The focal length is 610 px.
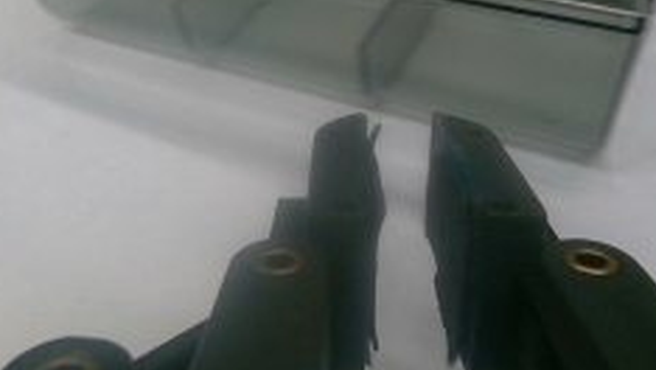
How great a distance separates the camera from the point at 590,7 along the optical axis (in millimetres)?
117

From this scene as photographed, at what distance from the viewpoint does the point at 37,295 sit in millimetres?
147

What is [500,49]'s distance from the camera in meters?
0.134

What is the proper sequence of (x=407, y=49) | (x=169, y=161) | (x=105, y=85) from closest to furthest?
(x=407, y=49) → (x=169, y=161) → (x=105, y=85)

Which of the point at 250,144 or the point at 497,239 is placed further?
the point at 250,144

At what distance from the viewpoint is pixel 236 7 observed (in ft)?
0.531

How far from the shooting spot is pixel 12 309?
145mm

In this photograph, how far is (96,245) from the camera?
0.154 m

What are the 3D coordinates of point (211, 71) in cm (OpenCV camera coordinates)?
(-3.7, -3.6, 19.2)

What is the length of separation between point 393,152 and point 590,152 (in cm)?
5.1

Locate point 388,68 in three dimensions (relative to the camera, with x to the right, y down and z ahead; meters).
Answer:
(0.016, -0.030, 0.155)

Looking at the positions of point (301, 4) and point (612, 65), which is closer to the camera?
point (612, 65)

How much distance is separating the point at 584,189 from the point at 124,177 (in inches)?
4.73

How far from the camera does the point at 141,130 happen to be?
179 mm

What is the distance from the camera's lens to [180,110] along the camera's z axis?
182mm

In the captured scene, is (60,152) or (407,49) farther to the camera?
(60,152)

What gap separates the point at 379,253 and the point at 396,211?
0.041ft

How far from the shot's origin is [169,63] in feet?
0.646

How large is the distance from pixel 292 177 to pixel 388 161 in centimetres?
2.6

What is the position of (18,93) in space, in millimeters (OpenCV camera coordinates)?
(-98, -29, 195)

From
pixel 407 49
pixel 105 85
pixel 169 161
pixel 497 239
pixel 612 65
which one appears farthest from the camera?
pixel 105 85
